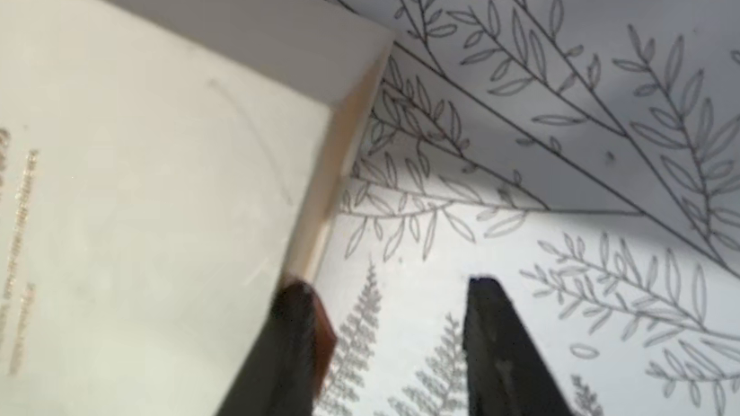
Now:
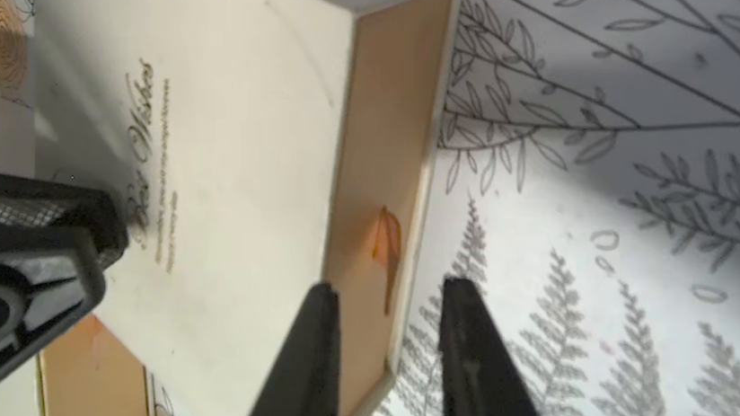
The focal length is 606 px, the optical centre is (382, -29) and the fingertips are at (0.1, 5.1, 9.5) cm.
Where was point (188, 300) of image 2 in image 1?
[41, 406]
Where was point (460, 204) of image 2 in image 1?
[358, 269]
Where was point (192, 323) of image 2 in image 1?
out of view
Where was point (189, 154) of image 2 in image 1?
[63, 242]
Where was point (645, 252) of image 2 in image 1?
[535, 317]
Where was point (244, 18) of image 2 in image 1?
[175, 95]
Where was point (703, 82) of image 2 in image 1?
[609, 176]
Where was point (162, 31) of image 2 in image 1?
[35, 93]
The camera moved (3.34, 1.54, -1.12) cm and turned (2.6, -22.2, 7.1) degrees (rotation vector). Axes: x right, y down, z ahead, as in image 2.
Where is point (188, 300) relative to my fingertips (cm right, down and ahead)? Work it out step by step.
In image 1: (41, 406)
Lens distortion: small
Corrected for the turn = (41, 406) rotated by (-2.6, 22.2, -7.1) degrees = (350, 420)
Shift in x = 350 − 188 = 162 px
Pixels from centre = 350 − 382 = -32 px
Depth = (focal length × move right − pixels from centre × move ahead) ÷ shift = (606 × 3.34 − (-32) × (-1.12)) ÷ 162 = (2024.04 − 35.84) ÷ 162 = 1988.2 ÷ 162 = 12.3 cm
Right of the camera ≈ -3.9 cm
Down from the camera ≈ 6.3 cm
From the fingertips = (right, down, depth) − fingertips = (-3.9, 6.3, 12.3) − (0.1, 5.1, 9.5) = (-4.0, 1.2, 2.8) cm
Between the fingers? no
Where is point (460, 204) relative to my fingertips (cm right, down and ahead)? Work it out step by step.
In image 1: (358, 269)
Lens distortion: small
Corrected for the turn = (358, 269) rotated by (-2.6, 22.2, -7.1) degrees = (648, 314)
Shift in x = 648 − 460 = 188 px
Pixels from centre = 648 − 382 = 266 px
Depth = (focal length × move right − pixels from centre × move ahead) ÷ shift = (606 × 3.34 − 266 × (-1.12)) ÷ 188 = (2024.04 − (-297.92)) ÷ 188 = 2321.96 ÷ 188 = 12.4 cm
Right of the camera ≈ 1.6 cm
Down from the camera ≈ 4.4 cm
From the fingertips = (right, down, depth) − fingertips = (1.6, 4.4, 12.4) − (0.1, 5.1, 9.5) = (1.5, -0.7, 2.9) cm
Between the fingers? no
